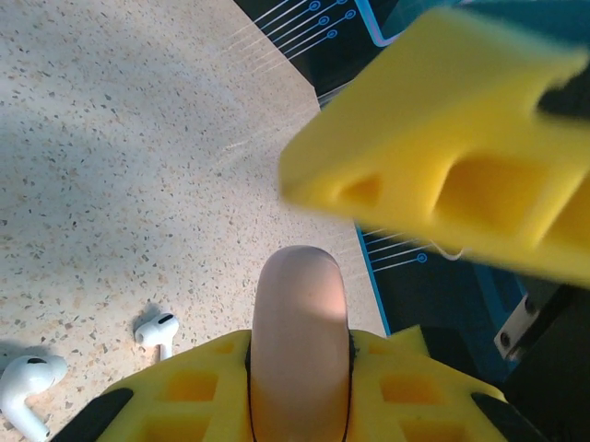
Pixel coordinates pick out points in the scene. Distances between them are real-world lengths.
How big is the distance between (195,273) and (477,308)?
55.0cm

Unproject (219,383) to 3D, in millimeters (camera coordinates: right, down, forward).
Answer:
(-14, 31, 68)

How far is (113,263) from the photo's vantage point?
0.631 feet

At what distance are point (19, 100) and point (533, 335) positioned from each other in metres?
0.245

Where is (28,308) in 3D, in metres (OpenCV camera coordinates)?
(-0.112, 0.037, 0.149)

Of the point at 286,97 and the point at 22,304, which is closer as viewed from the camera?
the point at 22,304

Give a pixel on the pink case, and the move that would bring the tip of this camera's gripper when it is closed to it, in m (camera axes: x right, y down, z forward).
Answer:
[300,341], offset (0.000, -0.012, -0.026)

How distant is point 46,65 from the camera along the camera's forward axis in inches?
7.63

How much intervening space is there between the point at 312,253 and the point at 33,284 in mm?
140

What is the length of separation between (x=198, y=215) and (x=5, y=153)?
0.127 metres

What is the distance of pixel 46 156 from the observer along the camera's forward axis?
0.178m

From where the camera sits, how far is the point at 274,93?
0.506 metres

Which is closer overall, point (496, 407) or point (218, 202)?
point (496, 407)

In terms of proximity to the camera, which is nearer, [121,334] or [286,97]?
[121,334]

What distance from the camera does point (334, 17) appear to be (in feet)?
1.836

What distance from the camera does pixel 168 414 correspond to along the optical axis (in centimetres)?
6.0

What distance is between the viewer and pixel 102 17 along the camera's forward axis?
0.805 feet

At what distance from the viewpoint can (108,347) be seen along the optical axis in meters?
0.175
